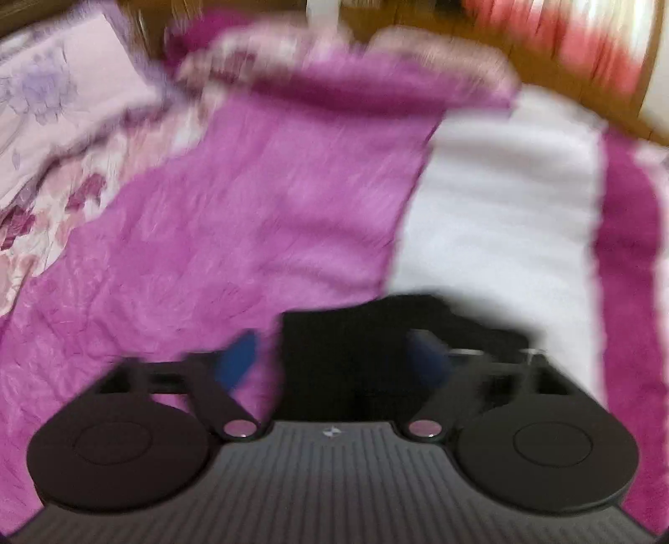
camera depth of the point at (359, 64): 56.4 centimeters.
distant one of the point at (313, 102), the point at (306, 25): The point at (306, 25).
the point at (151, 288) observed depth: 28.7 centimeters.
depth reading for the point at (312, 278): 33.0 centimeters.
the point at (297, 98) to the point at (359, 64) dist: 15.3 centimeters.
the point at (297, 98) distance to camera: 59.3 centimeters.
